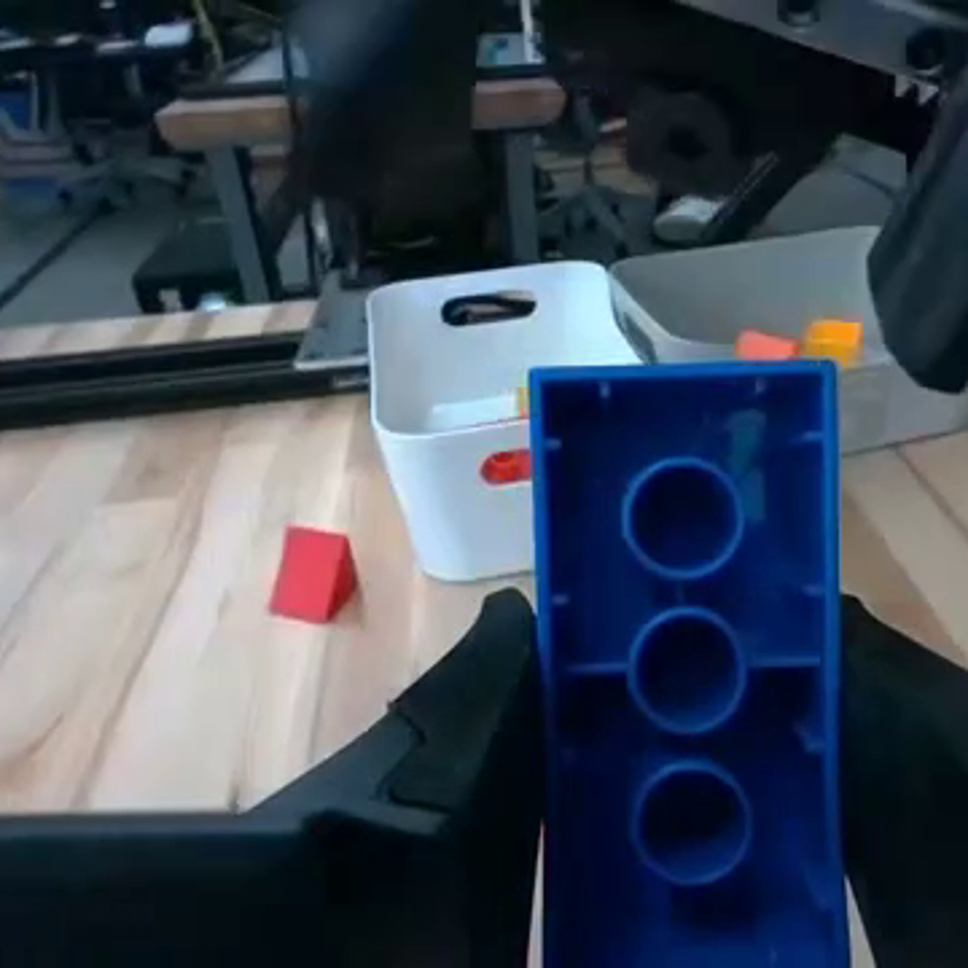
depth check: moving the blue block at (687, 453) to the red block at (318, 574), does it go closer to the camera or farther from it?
Farther
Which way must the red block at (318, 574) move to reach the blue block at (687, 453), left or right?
Right
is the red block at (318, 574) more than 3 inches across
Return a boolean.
False
